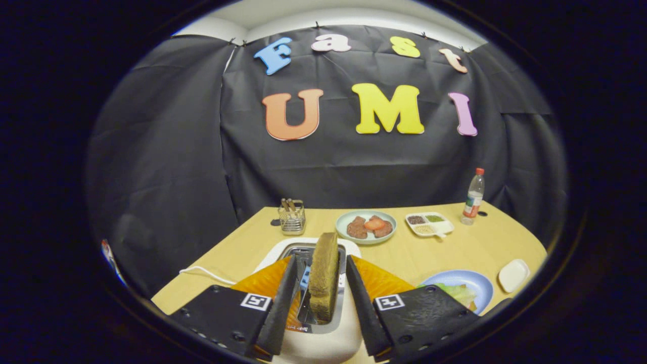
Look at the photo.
Tell me the distance from the camera to the divided tray at (429,224).
A. 19 inches B. 34 inches
Answer:
A.
What's the range from the camera to the pale green plate at (366,227)?
A. 13 inches B. 49 inches C. 20 inches D. 31 inches
Answer:
C.
What's the z-distance of the spot at pixel (225,222) from the camera?
A. 29 inches B. 14 inches C. 7 inches D. 3 inches
Answer:
A.
